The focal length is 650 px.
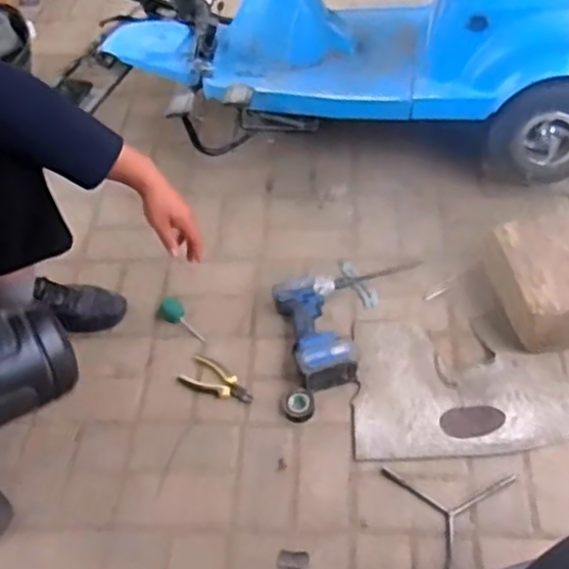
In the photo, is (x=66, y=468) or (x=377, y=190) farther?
(x=377, y=190)

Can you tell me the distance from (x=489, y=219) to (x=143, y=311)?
772mm

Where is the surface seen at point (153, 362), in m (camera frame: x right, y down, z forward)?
(-0.251, 0.151, 1.269)

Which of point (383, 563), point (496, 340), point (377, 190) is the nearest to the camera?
point (383, 563)

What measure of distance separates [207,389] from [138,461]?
0.578 ft

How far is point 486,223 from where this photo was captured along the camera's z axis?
1427 mm

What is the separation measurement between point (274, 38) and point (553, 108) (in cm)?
60.6

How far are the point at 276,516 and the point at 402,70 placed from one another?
1003mm

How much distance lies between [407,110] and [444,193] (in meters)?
0.245

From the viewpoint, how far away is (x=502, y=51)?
1.279 meters

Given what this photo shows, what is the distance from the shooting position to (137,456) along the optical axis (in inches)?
45.45

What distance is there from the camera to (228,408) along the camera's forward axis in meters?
1.186

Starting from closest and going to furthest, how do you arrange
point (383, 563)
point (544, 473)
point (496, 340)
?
1. point (383, 563)
2. point (544, 473)
3. point (496, 340)

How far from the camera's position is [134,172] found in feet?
3.461

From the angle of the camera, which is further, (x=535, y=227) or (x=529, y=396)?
(x=535, y=227)

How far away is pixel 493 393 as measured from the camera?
44.20 inches

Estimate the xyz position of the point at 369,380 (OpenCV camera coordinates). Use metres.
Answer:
(0.158, 0.179, 1.200)

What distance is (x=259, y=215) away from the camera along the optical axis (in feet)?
4.898

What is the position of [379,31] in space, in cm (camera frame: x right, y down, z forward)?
(22.0, -58.2, 154.3)

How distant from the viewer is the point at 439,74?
4.374 ft

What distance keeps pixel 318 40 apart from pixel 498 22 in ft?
1.283

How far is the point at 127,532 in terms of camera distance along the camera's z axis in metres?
1.074

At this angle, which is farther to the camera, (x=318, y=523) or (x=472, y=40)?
(x=472, y=40)
